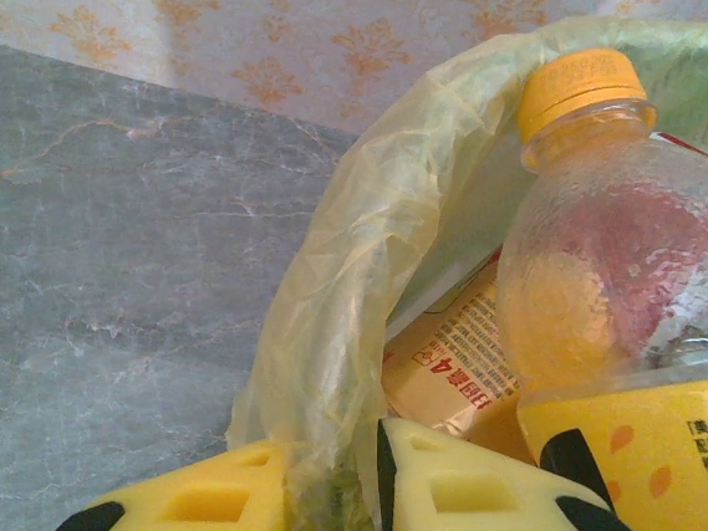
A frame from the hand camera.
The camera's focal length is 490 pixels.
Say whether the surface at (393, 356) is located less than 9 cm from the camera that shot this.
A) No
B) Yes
A)
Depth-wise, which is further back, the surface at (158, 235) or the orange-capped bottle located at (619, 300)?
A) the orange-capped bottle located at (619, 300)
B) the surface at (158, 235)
B)
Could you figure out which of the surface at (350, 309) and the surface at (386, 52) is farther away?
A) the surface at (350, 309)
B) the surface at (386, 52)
B)
